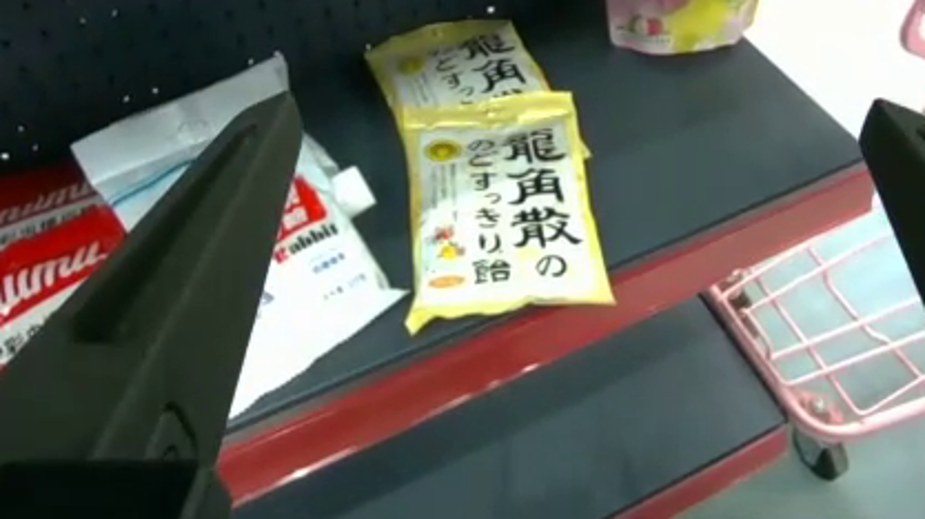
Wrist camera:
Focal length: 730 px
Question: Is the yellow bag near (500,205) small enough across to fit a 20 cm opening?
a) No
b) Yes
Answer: b

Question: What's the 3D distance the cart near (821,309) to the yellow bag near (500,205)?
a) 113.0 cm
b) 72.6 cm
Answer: b

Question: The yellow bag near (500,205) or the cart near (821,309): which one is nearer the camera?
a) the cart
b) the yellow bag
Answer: b

